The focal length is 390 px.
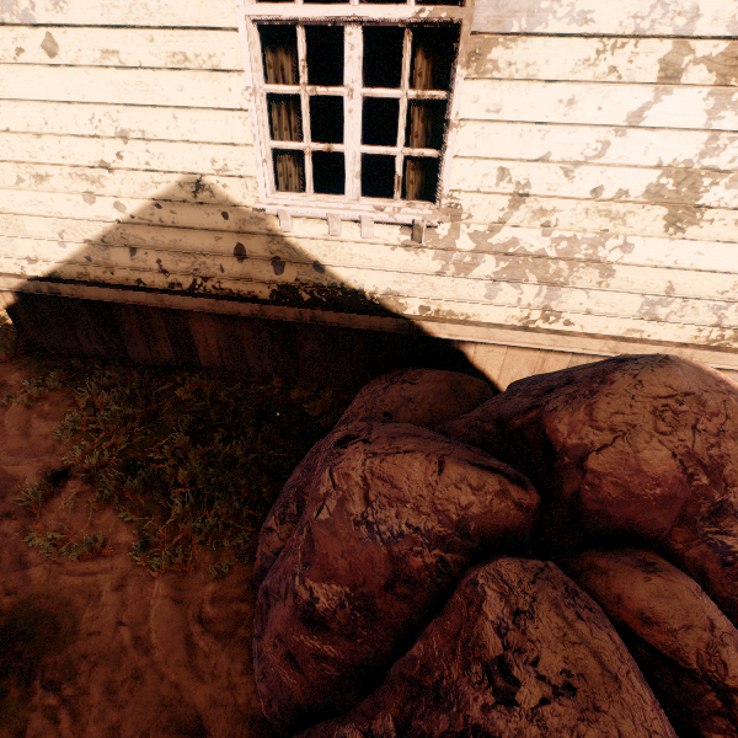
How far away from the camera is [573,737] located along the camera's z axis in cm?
85

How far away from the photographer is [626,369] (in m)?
1.70

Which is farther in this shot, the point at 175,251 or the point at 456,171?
the point at 175,251

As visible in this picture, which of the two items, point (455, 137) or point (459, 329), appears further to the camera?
point (459, 329)

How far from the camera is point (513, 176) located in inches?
106

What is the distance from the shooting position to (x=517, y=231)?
2900mm

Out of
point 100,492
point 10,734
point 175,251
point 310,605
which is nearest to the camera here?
point 310,605

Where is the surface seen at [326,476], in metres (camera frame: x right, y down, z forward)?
(-0.19, 0.47, 1.72)

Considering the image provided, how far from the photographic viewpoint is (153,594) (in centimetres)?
253

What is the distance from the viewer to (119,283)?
3726 mm

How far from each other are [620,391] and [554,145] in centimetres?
182

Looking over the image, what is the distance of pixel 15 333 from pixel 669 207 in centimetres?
648

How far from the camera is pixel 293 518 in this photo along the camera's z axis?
2473 mm

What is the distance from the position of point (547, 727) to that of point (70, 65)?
422 centimetres

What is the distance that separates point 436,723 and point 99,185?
4.02 m

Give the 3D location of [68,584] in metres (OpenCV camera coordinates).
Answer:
(-1.96, 1.41, 2.57)

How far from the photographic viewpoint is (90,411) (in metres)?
3.83

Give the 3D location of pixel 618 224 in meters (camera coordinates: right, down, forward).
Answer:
(1.74, -1.01, 2.76)

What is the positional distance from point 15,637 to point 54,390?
249cm

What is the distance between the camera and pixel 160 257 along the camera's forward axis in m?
3.50

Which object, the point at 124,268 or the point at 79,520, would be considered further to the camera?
the point at 124,268

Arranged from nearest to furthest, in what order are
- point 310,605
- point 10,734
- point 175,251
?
point 310,605, point 10,734, point 175,251

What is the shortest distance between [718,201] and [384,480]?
2.89 metres
